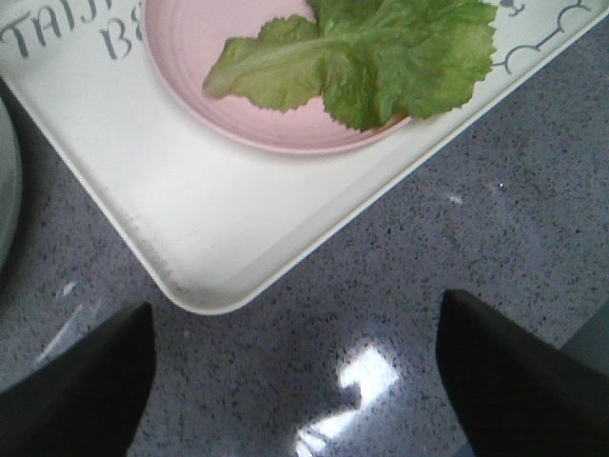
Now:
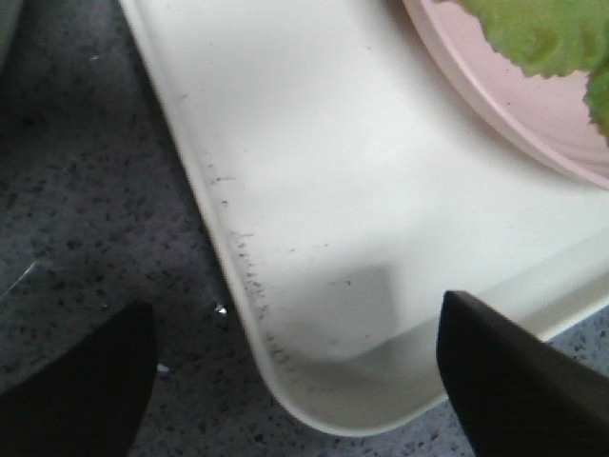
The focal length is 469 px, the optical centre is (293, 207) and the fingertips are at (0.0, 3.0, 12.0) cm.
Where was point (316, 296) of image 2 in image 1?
[197, 257]
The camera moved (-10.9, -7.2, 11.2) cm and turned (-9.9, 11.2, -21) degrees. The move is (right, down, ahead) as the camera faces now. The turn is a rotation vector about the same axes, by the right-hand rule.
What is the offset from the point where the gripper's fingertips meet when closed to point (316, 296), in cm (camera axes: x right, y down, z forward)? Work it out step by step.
Same point in image 1: (197, 257)
Lens distortion: small
Corrected for the turn = (197, 257) rotated by (9.9, -11.2, 21) degrees = (100, 120)
Parallax in x = 100 - 316 = -216 px
Pixels from centre = 100 - 293 = -193 px
Depth = (focal length * move right - pixels from centre * move ahead) / parallax = (469 * (-10.9) - (-193) * 11.2) / (-216) = (-5112.1 - (-2161.6)) / (-216) = -2950.5 / (-216) = 13.7 cm
Right of the camera = (x - centre x) * depth / focal length = (316 - 293) * 13.7 / 469 = 0.7 cm
Down from the camera = (y - centre y) * depth / focal length = (296 - 207) * 13.7 / 469 = 2.6 cm
Offset = (right, down, depth) - fingertips = (0.7, 2.6, 13.7) - (0.0, 3.0, 12.0) = (0.7, -0.4, 1.7) cm
Between the fingers? no
